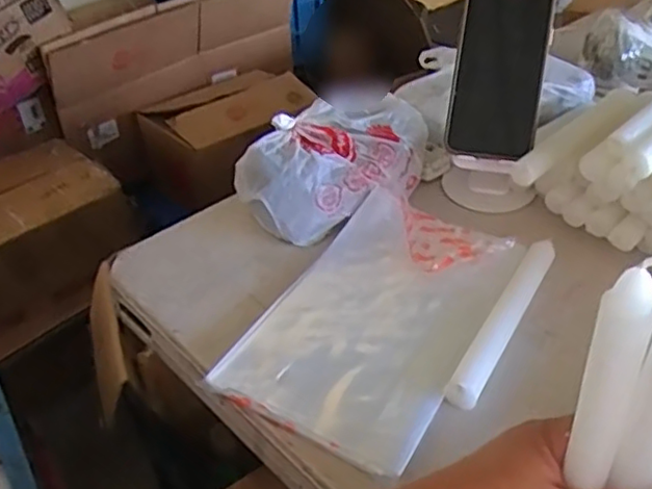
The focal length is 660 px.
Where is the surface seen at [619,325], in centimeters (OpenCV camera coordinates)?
(11.9, 3.3, 25.9)

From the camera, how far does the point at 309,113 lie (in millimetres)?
663

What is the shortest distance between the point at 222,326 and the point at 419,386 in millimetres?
169

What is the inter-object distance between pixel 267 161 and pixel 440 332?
22.3 centimetres

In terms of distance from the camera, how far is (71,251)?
1.345 metres

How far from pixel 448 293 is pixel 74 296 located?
3.522ft

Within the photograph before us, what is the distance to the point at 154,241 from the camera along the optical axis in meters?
0.640

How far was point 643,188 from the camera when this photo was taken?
52.0 cm

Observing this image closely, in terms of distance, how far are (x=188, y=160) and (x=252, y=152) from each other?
1.239 m

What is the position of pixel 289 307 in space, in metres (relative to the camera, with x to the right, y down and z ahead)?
(-0.029, 0.051, 0.537)

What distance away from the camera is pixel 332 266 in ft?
1.876

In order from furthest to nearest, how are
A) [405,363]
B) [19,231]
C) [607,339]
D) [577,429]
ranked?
[19,231], [405,363], [577,429], [607,339]

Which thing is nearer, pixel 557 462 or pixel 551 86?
pixel 557 462

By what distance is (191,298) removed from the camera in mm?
568

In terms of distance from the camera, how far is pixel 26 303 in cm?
131.4

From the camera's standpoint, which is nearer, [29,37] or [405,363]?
[405,363]

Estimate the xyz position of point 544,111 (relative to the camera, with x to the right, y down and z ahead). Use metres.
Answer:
(0.250, -0.152, 0.738)

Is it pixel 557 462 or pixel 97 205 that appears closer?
pixel 557 462

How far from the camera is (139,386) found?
80.9 cm

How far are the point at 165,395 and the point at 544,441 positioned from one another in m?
0.579

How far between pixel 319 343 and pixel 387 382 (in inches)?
2.54

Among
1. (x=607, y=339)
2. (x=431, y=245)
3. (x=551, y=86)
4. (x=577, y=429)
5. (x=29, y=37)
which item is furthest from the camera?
(x=29, y=37)

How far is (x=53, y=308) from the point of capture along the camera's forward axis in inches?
53.89
